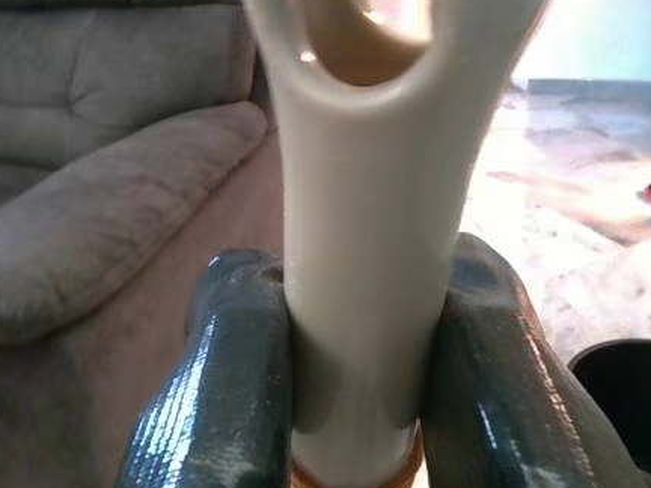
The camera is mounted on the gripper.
The range from the camera to the spot at (644, 318) is 54.5 in.
In this image, the depth of the spot at (312, 317) is roughly 3.0 in.
Comparing how far the spot at (324, 258) and the spot at (375, 449) are from the camera, the nearer is the spot at (324, 258).
The image puts the spot at (324, 312) at a depth of 2.9 in.
The spot at (375, 449) and the spot at (466, 308) are 1.1 in apart.
